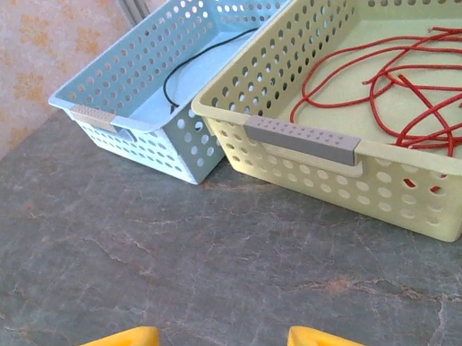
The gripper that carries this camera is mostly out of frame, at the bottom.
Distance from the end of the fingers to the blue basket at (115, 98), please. 42.5 cm
